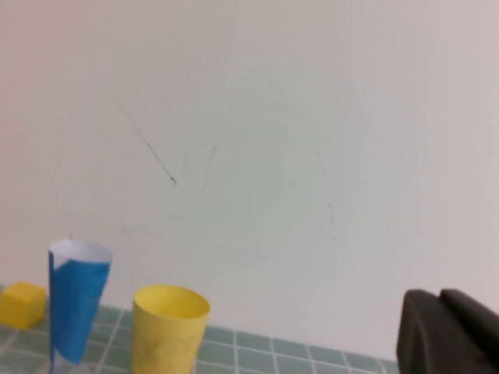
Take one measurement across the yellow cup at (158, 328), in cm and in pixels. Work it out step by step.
True span ≈ 7.4 cm
Edge pixels: (132, 328), (205, 330)
Apparent span = sqrt((205 - 132)^2 + (330 - 328)^2) = 73 px
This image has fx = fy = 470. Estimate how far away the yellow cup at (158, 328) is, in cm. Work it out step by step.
Distance = focal length * true span / apparent span = 470 * 7.4 / 73 = 47.6 cm
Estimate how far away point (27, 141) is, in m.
0.581
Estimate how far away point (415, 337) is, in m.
0.100
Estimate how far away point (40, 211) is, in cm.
60.1
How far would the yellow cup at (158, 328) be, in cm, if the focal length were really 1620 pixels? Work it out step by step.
Distance = focal length * true span / apparent span = 1620 * 7.4 / 73 = 164.2 cm
